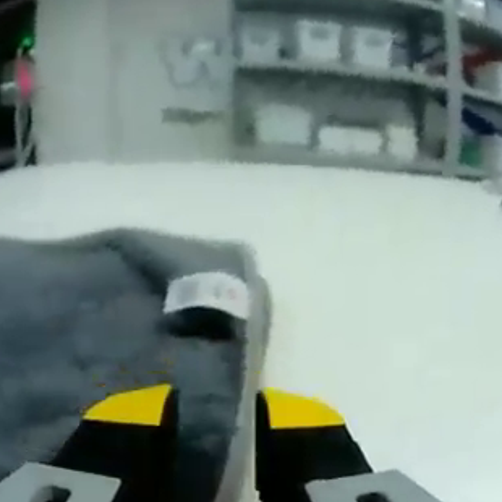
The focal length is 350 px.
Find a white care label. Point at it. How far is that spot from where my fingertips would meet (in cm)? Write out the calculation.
Where the fingertips would meet: pixel (233, 373), depth: about 12.8 cm
White care label: pixel (203, 290), depth: about 19.4 cm
Ahead = object depth - fingertip depth = 19.4 - 12.8 = 6.6 cm
Right of the fingertips: about -1.2 cm
Down from the fingertips: about -2.3 cm
Distance = sqrt(ahead^2 + right^2 + down^2) = sqrt(6.6^2 + (-1.2)^2 + (-2.3)^2) = 7.1 cm
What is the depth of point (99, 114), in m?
2.496
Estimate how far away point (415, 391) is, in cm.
14.8
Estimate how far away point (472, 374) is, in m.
0.149
